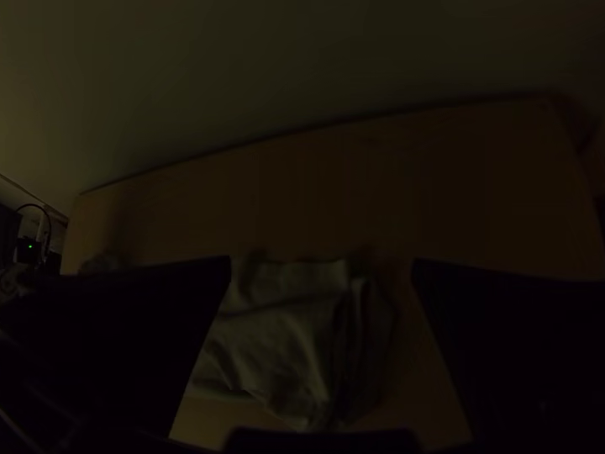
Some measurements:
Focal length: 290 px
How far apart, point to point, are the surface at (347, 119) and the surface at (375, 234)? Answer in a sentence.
The actual distance between the surface at (347, 119) and the surface at (375, 234) is close to 20.3 centimeters.
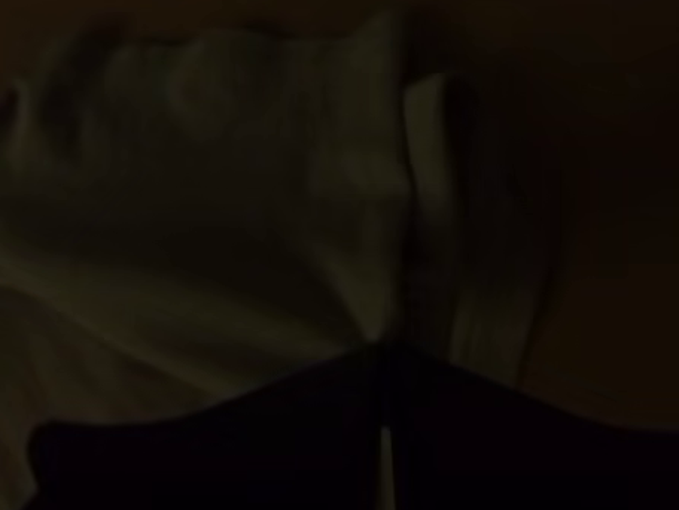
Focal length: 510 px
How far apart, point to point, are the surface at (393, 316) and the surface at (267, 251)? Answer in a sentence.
The actual distance between the surface at (393, 316) and the surface at (267, 251) is close to 4.2 centimeters.
